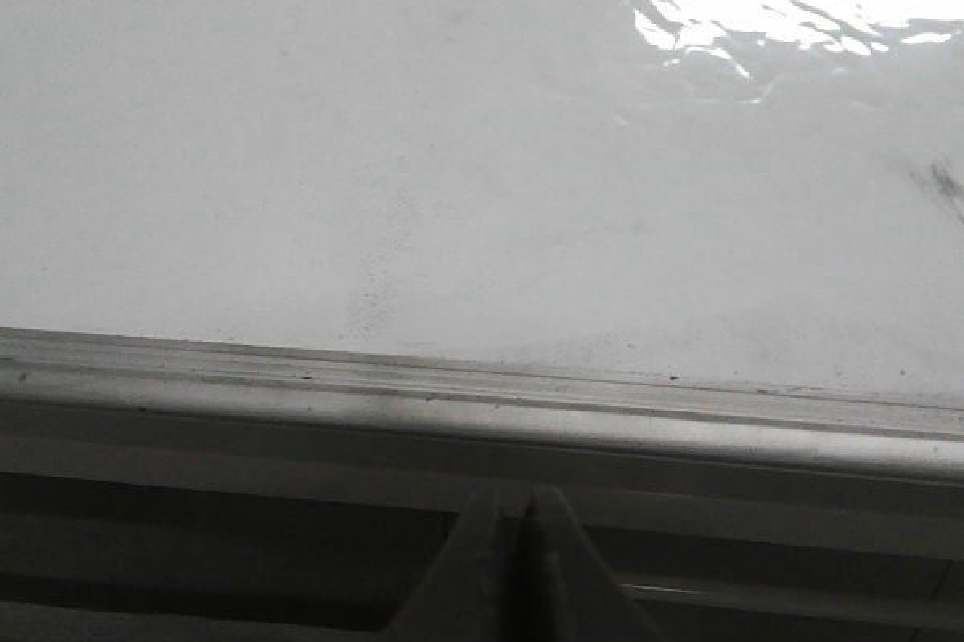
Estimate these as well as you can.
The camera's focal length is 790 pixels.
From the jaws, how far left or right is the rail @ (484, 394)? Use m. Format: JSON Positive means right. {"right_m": -0.006}
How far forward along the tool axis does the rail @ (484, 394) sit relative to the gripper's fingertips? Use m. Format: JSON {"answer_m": 0.086}
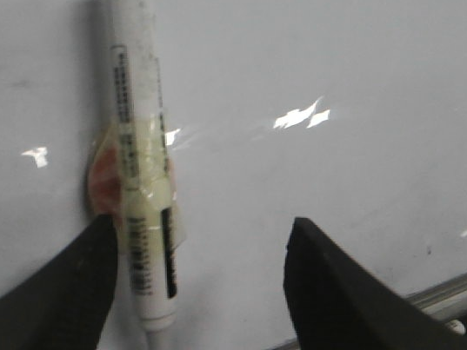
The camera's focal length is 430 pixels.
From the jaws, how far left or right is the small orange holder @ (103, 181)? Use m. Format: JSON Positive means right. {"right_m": -0.030}
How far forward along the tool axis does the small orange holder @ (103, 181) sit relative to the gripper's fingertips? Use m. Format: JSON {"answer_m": 0.018}
